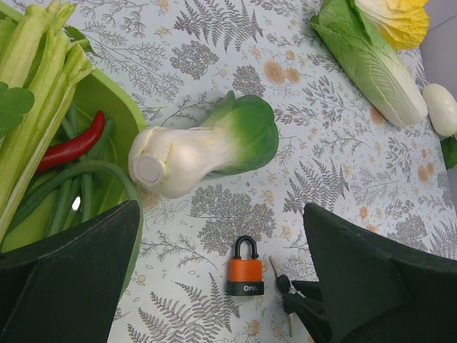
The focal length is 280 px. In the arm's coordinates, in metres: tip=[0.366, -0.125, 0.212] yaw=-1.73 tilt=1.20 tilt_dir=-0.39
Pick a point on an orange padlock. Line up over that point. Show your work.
Orange padlock: at (245, 280)
Going straight down, the gripper lands at: (136, 228)
Offset right in the image ≈ 0.128 m
Offset up in the image ≈ -0.058 m
Image right, in the arm's axes = (cos(yaw), sin(yaw)) = (cos(-1.73), sin(-1.73)) = (-0.159, -0.987)
Image up, in the arm's axes = (-sin(yaw), cos(yaw)) = (0.987, -0.159)
Move = offset right × image right + offset up × image up = 0.128 × (-0.159, -0.987) + (-0.058) × (0.987, -0.159) = (-0.078, -0.117) m
New position = tip + move = (0.366, -0.125) + (-0.078, -0.117) = (0.288, -0.242) m
Length of the move = √((-0.078)² + (-0.117)²) = 0.141 m
Already lined up (within 0.02 m)? 0.141 ≥ 0.02, so no
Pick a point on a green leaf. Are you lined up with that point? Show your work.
Green leaf: at (16, 100)
Going straight down, the gripper lands at: (136, 228)
Offset right in the image ≈ -0.110 m
Offset up in the image ≈ 0.071 m
Image right, in the arm's axes = (cos(yaw), sin(yaw)) = (cos(-1.73), sin(-1.73)) = (-0.159, -0.987)
Image up, in the arm's axes = (-sin(yaw), cos(yaw)) = (0.987, -0.159)
Move = offset right × image right + offset up × image up = -0.110 × (-0.159, -0.987) + 0.071 × (0.987, -0.159) = (0.088, 0.097) m
New position = tip + move = (0.366, -0.125) + (0.088, 0.097) = (0.454, -0.028) m
Length of the move = √(0.088² + 0.097²) = 0.131 m
Lined up (within 0.02 m)? 0.131 ≥ 0.02, so no
